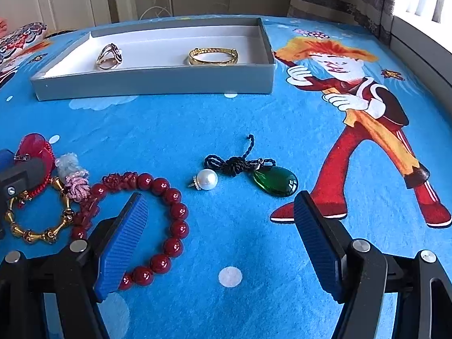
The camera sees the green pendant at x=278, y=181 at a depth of 157 mm.
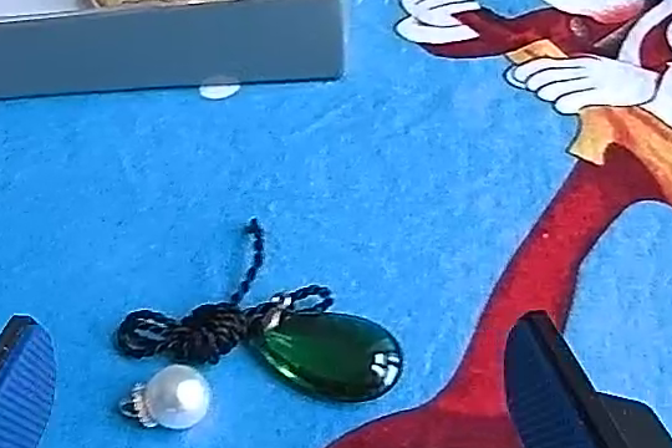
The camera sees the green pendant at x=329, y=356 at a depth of 162 mm.
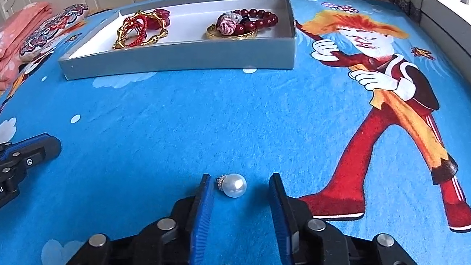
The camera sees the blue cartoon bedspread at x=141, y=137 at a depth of 166 mm.
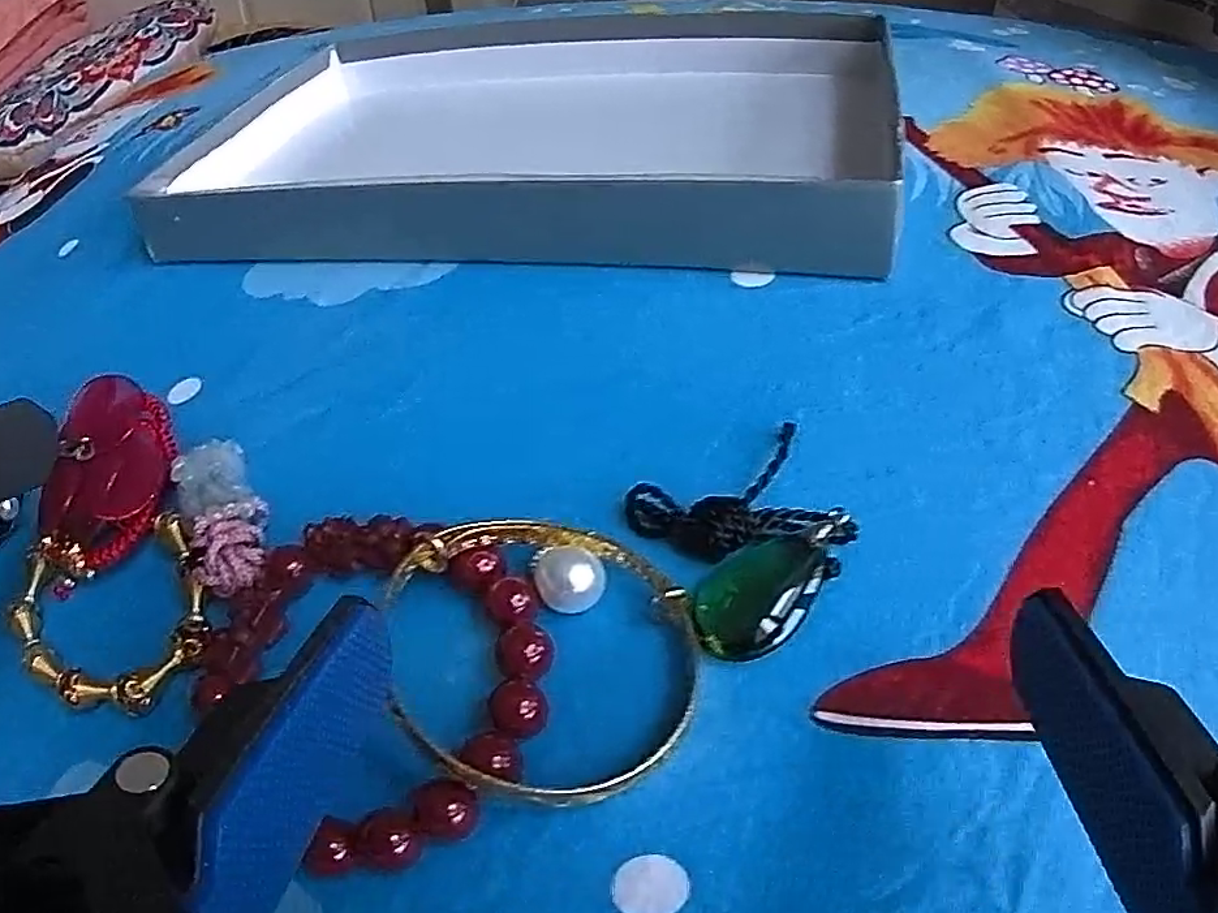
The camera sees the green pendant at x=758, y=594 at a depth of 152 mm.
